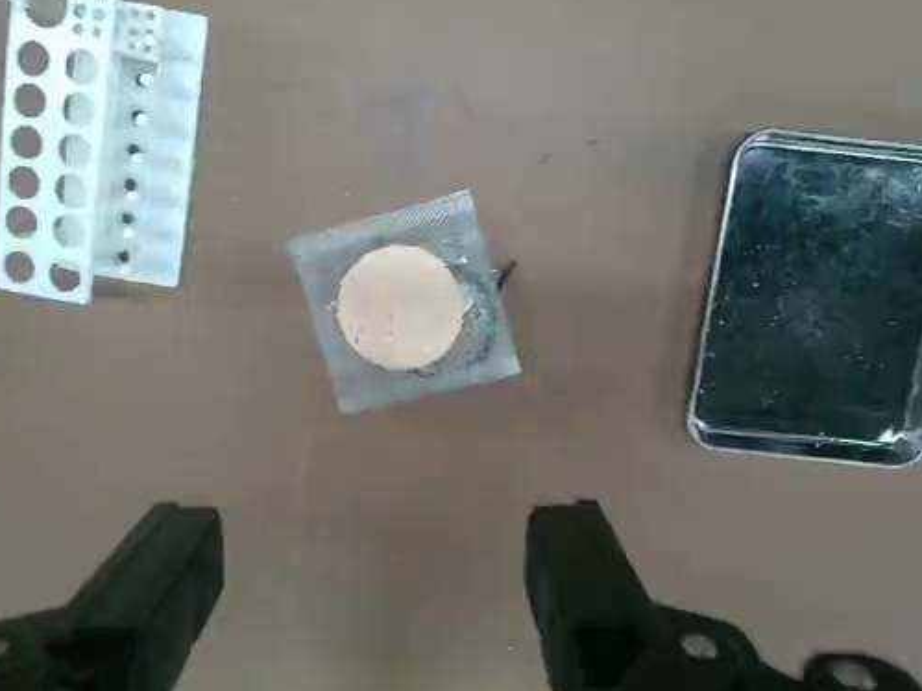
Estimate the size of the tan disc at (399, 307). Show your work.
Physical size ≈ 8.2 cm
Edge pixels: (355, 263), (444, 352)
Size in pixels = sqrt((444 - 355)^2 + (352 - 263)^2) = 126 px
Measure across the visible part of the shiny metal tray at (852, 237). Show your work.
Physical size ≈ 26.4 cm
Edge pixels: (812, 458), (869, 143)
Size in pixels = sqrt((869 - 812)^2 + (458 - 143)^2) = 320 px
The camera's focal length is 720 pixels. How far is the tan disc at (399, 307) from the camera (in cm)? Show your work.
Depth = focal length * physical size / size in pixels = 720 * 8.2 / 126 = 46.9 cm
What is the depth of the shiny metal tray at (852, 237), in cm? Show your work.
Depth = focal length * physical size / size in pixels = 720 * 26.4 / 320 = 59.4 cm
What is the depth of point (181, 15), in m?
0.56
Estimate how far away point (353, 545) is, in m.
0.64
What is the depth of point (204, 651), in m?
0.67
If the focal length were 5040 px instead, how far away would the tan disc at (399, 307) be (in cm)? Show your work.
Depth = focal length * physical size / size in pixels = 5040 * 8.2 / 126 = 328.0 cm
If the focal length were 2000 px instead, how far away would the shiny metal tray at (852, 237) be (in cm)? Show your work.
Depth = focal length * physical size / size in pixels = 2000 * 26.4 / 320 = 165.0 cm
